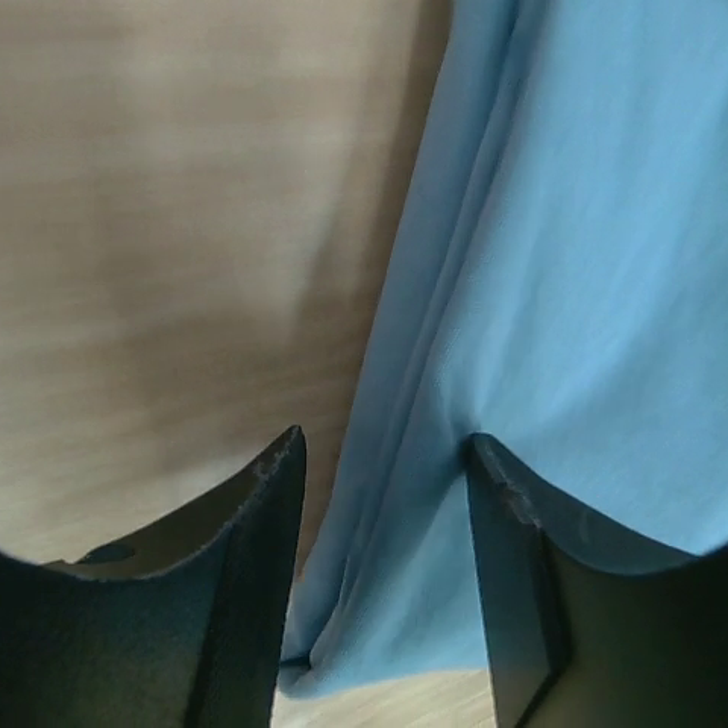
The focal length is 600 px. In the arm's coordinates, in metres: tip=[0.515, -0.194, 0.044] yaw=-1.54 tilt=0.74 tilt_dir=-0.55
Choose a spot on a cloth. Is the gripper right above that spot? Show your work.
Cloth: at (636, 287)
Spot straight below the gripper: (390, 440)
Error right in the picture: about 0.078 m
Error up in the picture: about 0.035 m
Picture right, in the arm's axes = (cos(yaw), sin(yaw)) = (cos(-1.54), sin(-1.54)) = (0.031, -1.000)
Picture up, in the arm's axes = (-sin(yaw), cos(yaw)) = (1.000, 0.031)
Move = error right * picture right + error up * picture up = 0.078 * (0.031, -1.000) + 0.035 * (1.000, 0.031) = (0.037, -0.077) m
Target = tip + move = (0.515, -0.194) + (0.037, -0.077) = (0.552, -0.271) m
Length of the move = sqrt(0.037^2 + (-0.077)^2) = 0.085 m
Lined up (within 0.02 m)? 0.085 >= 0.02, so no
